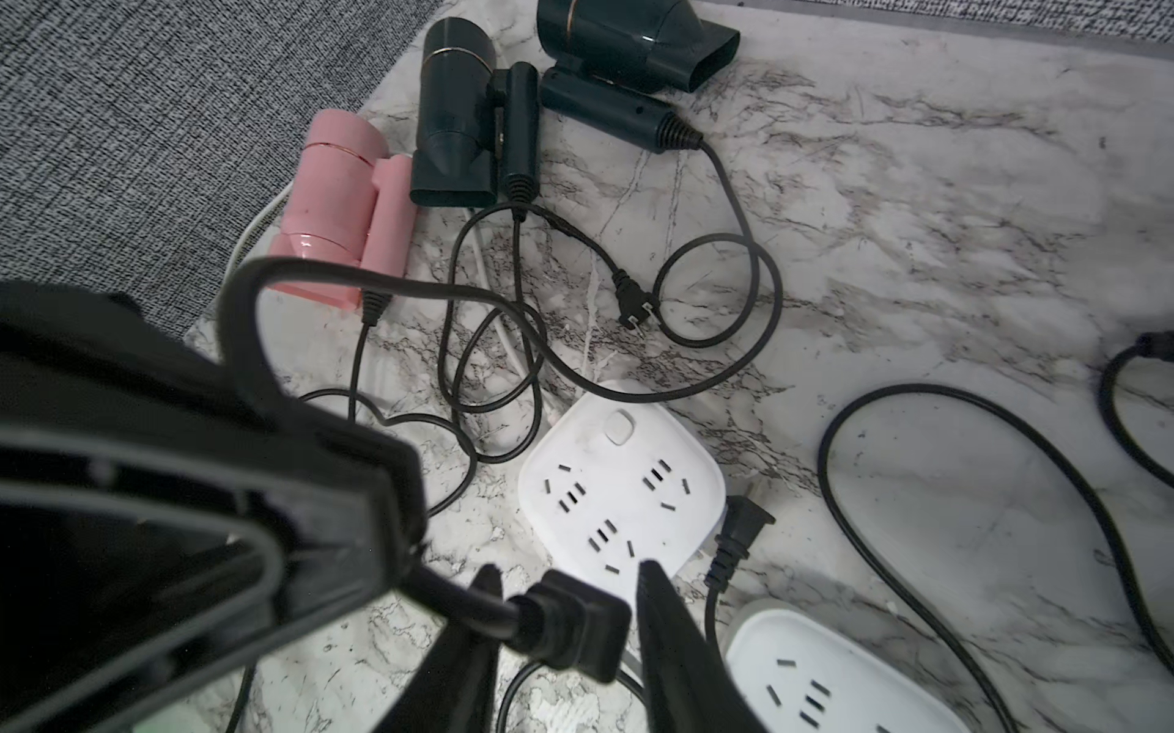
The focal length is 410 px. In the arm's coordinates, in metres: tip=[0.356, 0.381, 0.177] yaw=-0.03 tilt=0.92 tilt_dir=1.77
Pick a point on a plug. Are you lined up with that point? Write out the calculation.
Plug: pixel (638, 303)
Spot straight below the gripper: (574, 590)
Offset right in the image ≈ 0.003 m
Offset up in the image ≈ 0.153 m
Image right, in the arm's axes = (cos(yaw), sin(yaw)) = (cos(-0.03), sin(-0.03)) = (1.000, -0.030)
Image up, in the arm's axes = (-sin(yaw), cos(yaw)) = (0.030, 1.000)
Move = offset right * image right + offset up * image up = 0.003 * (1.000, -0.030) + 0.153 * (0.030, 1.000) = (0.008, 0.153) m
Goal = tip + move = (0.356, 0.381) + (0.008, 0.153) = (0.364, 0.534) m
Length of the move = sqrt(0.008^2 + 0.153^2) = 0.153 m
Lined up (within 0.02 m)? 0.153 >= 0.02, so no
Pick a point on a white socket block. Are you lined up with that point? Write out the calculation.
White socket block: pixel (621, 487)
Spot straight below the gripper: (574, 590)
Offset right in the image ≈ -0.010 m (as if seen from straight overhead; perspective puts the point's pixel right of the landing spot)
Offset up in the image ≈ 0.040 m
Image right, in the arm's axes = (cos(yaw), sin(yaw)) = (cos(-0.03), sin(-0.03)) = (1.000, -0.030)
Image up, in the arm's axes = (-sin(yaw), cos(yaw)) = (0.030, 1.000)
Move = offset right * image right + offset up * image up = -0.010 * (1.000, -0.030) + 0.040 * (0.030, 1.000) = (-0.009, 0.040) m
Goal = tip + move = (0.356, 0.381) + (-0.009, 0.040) = (0.347, 0.421) m
Length of the move = sqrt((-0.009)^2 + 0.040^2) = 0.041 m
Lined up (within 0.02 m)? 0.041 >= 0.02, so no
